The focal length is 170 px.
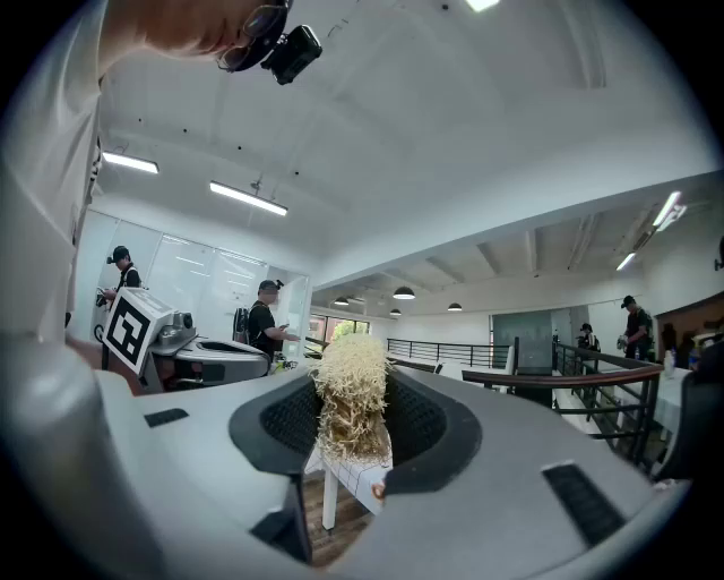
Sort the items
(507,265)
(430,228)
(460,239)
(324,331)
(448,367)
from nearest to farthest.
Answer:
1. (448,367)
2. (460,239)
3. (430,228)
4. (507,265)
5. (324,331)

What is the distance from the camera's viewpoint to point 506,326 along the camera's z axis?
17.583ft

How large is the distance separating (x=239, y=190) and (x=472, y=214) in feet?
9.48

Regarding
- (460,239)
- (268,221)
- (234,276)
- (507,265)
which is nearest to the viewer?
(460,239)

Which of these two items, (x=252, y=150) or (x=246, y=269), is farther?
(x=246, y=269)

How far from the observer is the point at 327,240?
406.0 centimetres

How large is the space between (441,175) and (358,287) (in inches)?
237.93

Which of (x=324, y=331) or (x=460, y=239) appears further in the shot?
(x=324, y=331)

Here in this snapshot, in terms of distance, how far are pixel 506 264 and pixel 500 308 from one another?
1.71 metres

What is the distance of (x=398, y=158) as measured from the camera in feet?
7.68

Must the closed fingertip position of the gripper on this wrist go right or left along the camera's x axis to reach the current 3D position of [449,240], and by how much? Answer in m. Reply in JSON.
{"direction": "right", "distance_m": 0.905}

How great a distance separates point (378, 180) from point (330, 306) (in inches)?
207.60

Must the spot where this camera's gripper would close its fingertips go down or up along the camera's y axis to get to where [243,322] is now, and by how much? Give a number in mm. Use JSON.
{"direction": "down", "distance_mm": 325}

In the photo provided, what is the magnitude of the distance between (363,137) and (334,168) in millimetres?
749

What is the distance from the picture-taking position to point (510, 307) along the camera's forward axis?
508.6cm

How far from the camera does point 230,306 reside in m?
2.75

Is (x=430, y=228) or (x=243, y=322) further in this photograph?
(x=430, y=228)

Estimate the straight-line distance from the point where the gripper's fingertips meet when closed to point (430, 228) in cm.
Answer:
198.7

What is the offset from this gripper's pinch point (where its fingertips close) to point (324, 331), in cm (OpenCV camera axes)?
(-152.8, 194.2, 705.5)

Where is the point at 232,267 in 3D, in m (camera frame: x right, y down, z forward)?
(-2.474, -0.335, 2.877)

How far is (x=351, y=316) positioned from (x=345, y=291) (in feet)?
3.65

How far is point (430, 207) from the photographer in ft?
6.07

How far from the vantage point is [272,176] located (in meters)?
2.69

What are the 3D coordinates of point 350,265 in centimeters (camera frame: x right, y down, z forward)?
(-16.8, -34.4, 298.7)

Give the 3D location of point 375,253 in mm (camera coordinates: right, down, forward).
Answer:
(227, -473, 2492)

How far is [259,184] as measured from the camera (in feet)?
6.13

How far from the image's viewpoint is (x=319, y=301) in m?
6.82
